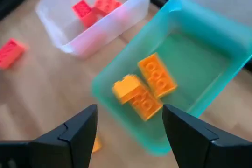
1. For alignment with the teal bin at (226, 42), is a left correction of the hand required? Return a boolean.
false
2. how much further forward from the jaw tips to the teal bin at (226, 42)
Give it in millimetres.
approximately 128 millimetres
